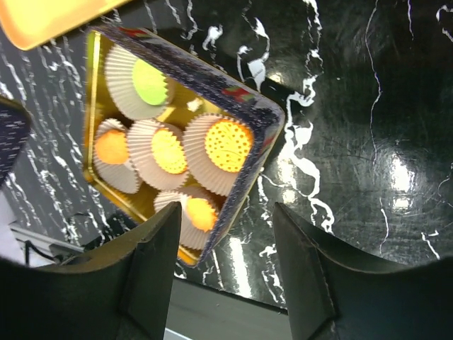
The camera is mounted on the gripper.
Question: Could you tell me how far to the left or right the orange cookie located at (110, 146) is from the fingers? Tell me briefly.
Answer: That's 127 millimetres to the left.

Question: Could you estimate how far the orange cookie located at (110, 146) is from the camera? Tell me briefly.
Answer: Roughly 302 millimetres.

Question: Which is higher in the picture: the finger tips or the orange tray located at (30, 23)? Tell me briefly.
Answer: The orange tray located at (30, 23) is higher in the picture.

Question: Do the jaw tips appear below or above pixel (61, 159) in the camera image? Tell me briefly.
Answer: The jaw tips appear below pixel (61, 159) in the camera image.

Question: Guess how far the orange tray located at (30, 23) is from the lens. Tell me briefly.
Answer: Somewhere near 334 millimetres.

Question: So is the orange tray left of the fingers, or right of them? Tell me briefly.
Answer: My answer: left.

